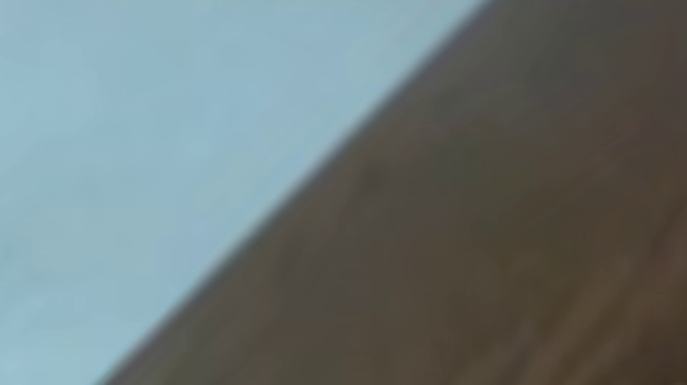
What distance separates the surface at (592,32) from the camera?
roughly 0.505 m

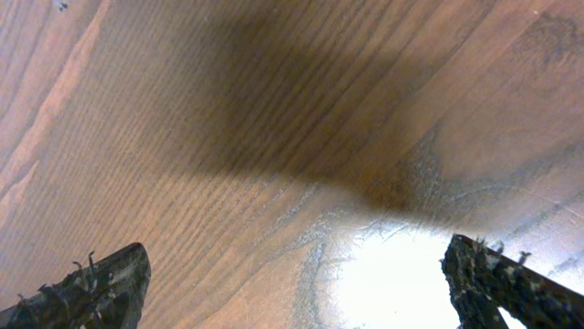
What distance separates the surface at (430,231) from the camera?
roughly 0.133 m

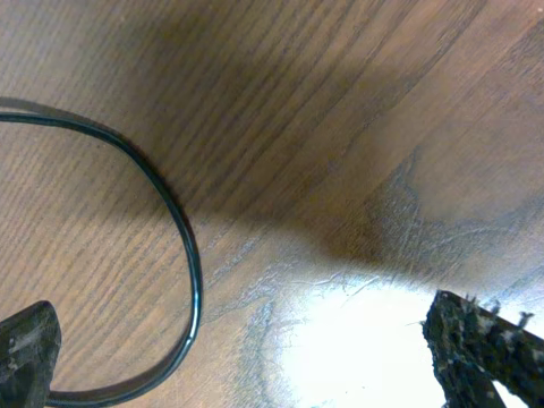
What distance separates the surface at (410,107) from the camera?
roughly 0.130 m

